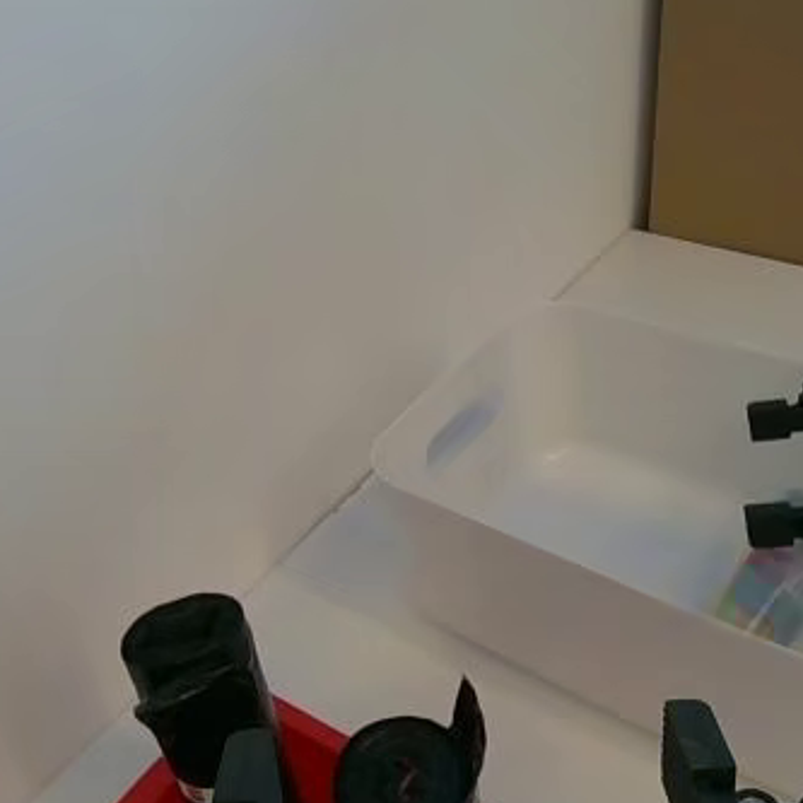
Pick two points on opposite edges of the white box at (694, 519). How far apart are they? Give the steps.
Actual size ≈ 22.1 cm
Edges: (601, 706), (774, 361)
Size in the image = sqrt((774 - 601)^2 + (706 - 361)^2) = 386 px
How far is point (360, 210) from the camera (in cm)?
58.0
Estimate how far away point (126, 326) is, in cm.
46.0
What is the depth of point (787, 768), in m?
0.437
